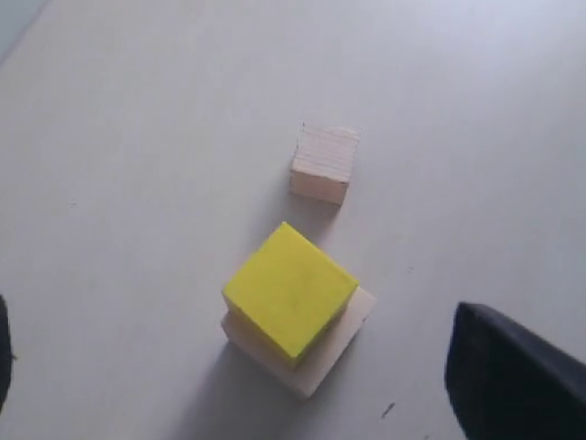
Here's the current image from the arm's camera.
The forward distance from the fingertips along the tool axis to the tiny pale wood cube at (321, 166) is 34.2 cm.
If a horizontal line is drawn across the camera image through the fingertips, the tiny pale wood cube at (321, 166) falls above it.
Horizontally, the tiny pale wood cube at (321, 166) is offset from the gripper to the right.
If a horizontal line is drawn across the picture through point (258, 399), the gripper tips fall above it.
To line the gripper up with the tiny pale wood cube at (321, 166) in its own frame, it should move 7.4 cm to the right and 7.2 cm down.
